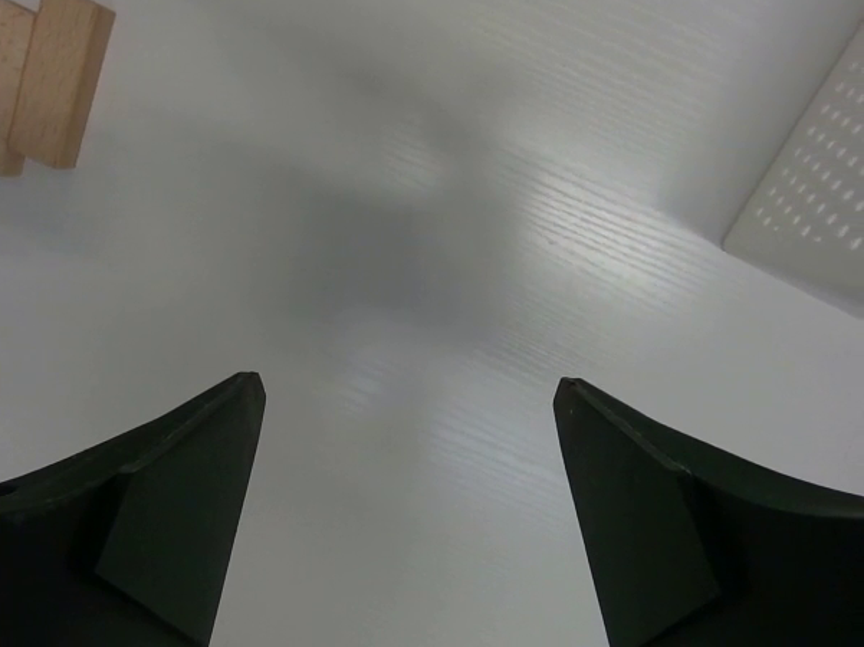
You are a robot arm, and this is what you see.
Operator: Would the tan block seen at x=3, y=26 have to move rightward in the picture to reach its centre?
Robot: Yes
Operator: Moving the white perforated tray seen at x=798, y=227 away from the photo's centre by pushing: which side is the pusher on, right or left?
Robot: Left
